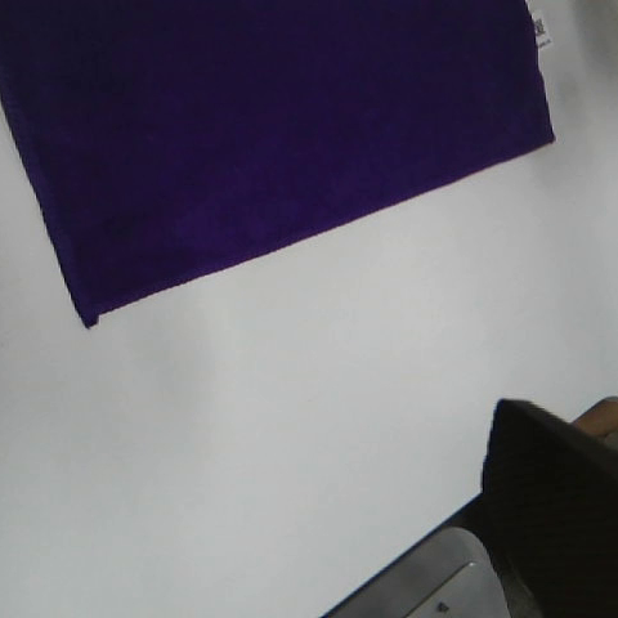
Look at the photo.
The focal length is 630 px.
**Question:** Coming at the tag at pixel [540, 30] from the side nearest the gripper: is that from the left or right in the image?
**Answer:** left

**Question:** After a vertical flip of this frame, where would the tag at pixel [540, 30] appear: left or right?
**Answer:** right

